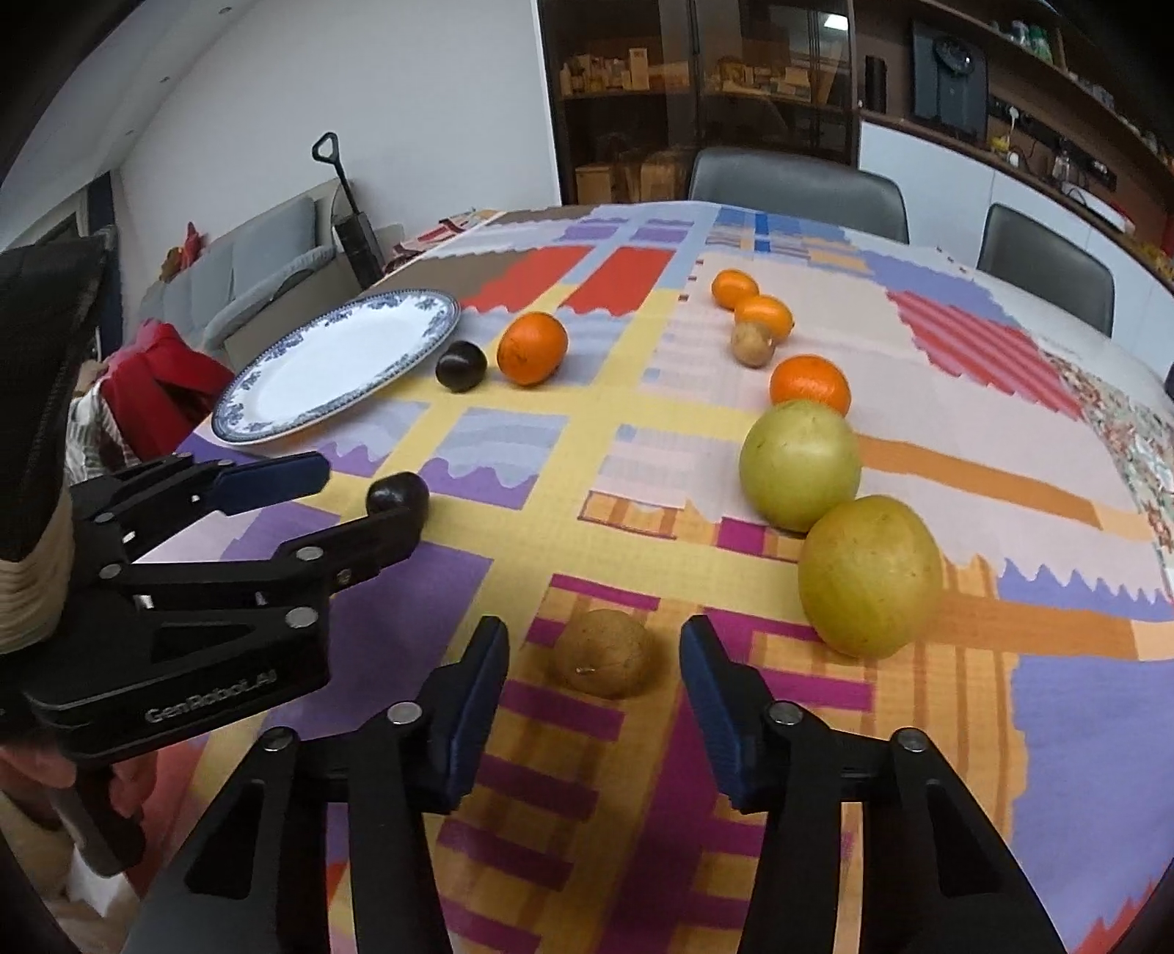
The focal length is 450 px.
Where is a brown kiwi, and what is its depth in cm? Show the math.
Location: (602, 652)
Endpoints: (557, 640), (651, 664)
Size in the image = sqrt((651 - 557)^2 + (664 - 640)^2) = 97 px
Actual size ≈ 2.7 cm
Distance from the camera = focal length * actual size / size in the image = 450 * 2.7 / 97 = 12.5 cm
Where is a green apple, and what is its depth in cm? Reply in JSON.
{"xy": [799, 464], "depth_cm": 14.4}
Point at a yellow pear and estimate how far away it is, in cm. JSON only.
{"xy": [869, 577], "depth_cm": 10.7}
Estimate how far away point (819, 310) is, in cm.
30.0
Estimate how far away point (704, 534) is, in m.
0.169
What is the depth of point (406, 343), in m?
0.294
